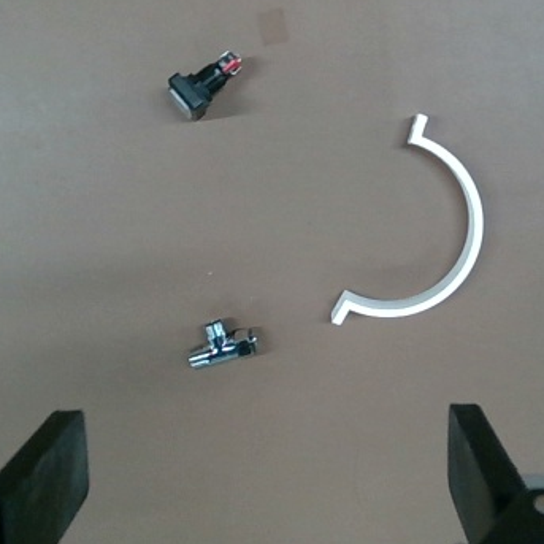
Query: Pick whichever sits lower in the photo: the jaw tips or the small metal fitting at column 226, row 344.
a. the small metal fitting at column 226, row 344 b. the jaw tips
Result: b
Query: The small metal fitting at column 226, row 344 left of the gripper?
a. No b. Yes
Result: b
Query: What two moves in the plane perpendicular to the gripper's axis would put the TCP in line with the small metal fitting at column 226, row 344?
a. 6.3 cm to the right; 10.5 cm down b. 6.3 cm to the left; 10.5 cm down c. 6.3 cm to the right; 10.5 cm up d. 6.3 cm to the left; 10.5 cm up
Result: b
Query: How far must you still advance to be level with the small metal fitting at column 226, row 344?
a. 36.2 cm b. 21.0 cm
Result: a
